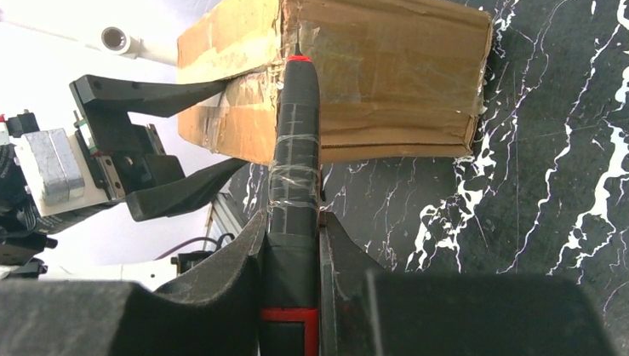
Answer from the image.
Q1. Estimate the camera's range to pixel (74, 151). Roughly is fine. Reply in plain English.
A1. Looks like 11 inches.

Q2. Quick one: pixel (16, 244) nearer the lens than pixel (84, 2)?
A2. yep

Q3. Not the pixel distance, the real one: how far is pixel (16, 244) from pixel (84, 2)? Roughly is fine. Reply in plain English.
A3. Just about 21 inches.

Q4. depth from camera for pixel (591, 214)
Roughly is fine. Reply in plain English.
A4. About 10 inches.

